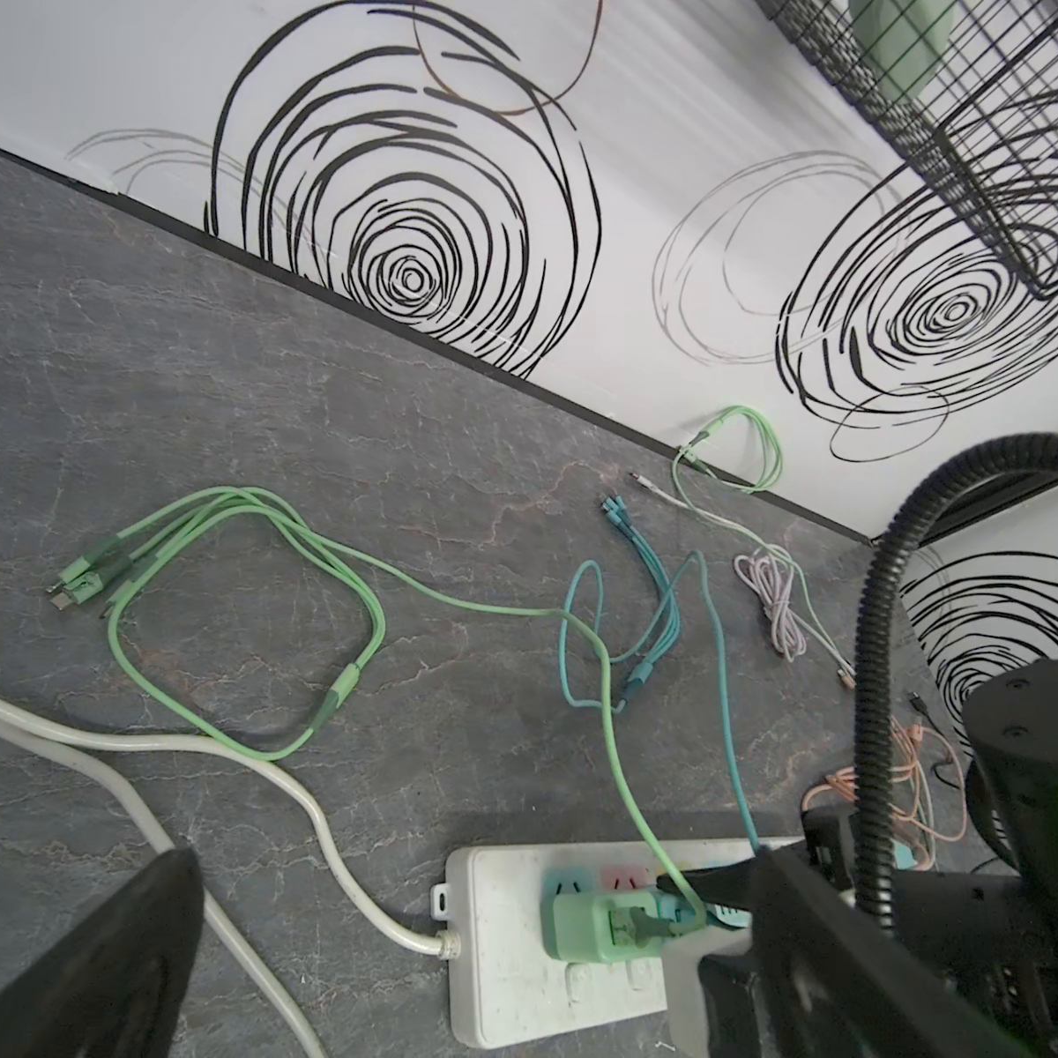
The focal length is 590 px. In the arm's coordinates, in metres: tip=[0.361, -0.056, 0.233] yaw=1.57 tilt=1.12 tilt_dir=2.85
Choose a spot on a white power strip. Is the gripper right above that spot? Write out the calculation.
White power strip: pixel (521, 997)
Going straight down, the gripper lands at: (210, 926)
Offset right in the image: about 0.144 m
Offset up in the image: about -0.029 m
Image right, in the arm's axes = (cos(yaw), sin(yaw)) = (cos(1.57), sin(1.57)) = (0.001, 1.000)
Image up, in the arm's axes = (-sin(yaw), cos(yaw)) = (-1.000, 0.001)
Move = offset right * image right + offset up * image up = 0.144 * (0.001, 1.000) + (-0.029) * (-1.000, 0.001) = (0.029, 0.144) m
New position = tip + move = (0.361, -0.056) + (0.029, 0.144) = (0.390, 0.088) m
Length of the move = sqrt(0.029^2 + 0.144^2) = 0.147 m
Lined up (within 0.02 m)? 0.147 >= 0.02, so no
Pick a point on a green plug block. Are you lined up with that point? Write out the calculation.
Green plug block: pixel (909, 46)
Going straight down, the gripper lands at: (210, 926)
Offset right in the image: about 0.206 m
Offset up in the image: about 0.351 m
Image right, in the arm's axes = (cos(yaw), sin(yaw)) = (cos(1.57), sin(1.57)) = (0.001, 1.000)
Image up, in the arm's axes = (-sin(yaw), cos(yaw)) = (-1.000, 0.001)
Move = offset right * image right + offset up * image up = 0.206 * (0.001, 1.000) + 0.351 * (-1.000, 0.001) = (-0.351, 0.206) m
New position = tip + move = (0.361, -0.056) + (-0.351, 0.206) = (0.010, 0.150) m
Length of the move = sqrt((-0.351)^2 + 0.206^2) = 0.407 m
Lined up (within 0.02 m)? 0.407 >= 0.02, so no
